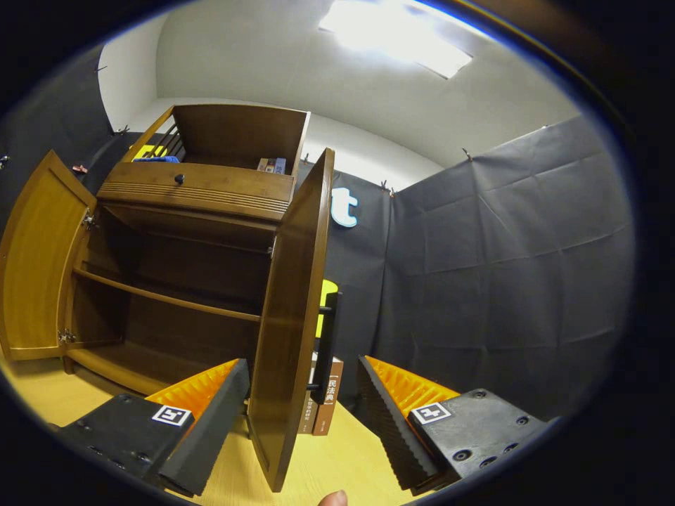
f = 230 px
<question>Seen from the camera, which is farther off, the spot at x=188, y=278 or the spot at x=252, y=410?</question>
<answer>spot at x=188, y=278</answer>
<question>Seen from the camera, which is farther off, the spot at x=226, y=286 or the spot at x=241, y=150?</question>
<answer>spot at x=241, y=150</answer>
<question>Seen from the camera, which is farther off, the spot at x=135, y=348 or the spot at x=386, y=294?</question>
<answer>spot at x=386, y=294</answer>
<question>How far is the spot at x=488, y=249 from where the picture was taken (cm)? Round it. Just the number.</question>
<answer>79</answer>
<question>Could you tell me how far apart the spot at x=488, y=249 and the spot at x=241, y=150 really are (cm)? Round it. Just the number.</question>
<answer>120</answer>
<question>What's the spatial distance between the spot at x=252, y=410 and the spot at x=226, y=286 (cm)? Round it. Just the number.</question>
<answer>54</answer>
